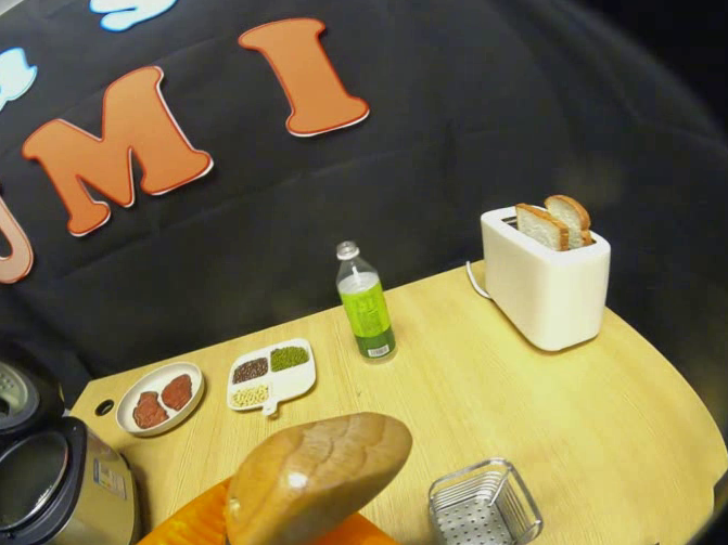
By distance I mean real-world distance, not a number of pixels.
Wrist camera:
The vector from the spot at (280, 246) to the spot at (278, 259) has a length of 3.1 cm.
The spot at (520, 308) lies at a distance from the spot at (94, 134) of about 80.9 cm.
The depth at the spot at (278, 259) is 68.5 cm.
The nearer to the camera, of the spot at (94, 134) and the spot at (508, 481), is the spot at (508, 481).
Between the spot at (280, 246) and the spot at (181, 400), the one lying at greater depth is the spot at (280, 246).
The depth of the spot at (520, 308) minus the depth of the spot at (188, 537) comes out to 41.5 cm.
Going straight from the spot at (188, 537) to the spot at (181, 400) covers 54.4 cm.
